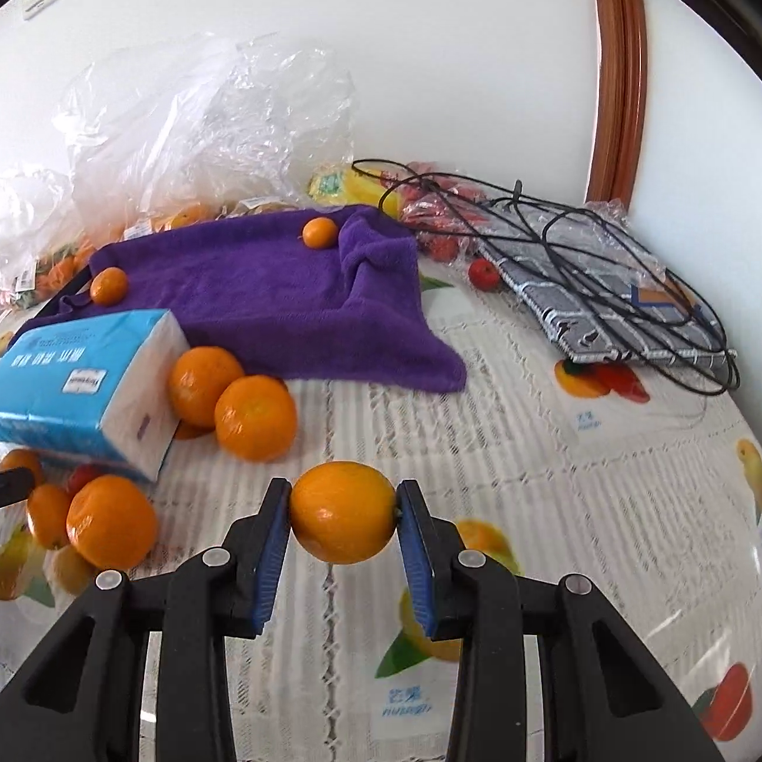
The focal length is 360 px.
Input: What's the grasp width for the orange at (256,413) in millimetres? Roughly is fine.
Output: Roughly 40 mm
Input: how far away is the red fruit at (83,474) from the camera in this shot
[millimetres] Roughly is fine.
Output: Roughly 152 mm
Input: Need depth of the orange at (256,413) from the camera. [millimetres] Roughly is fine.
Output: Roughly 161 mm
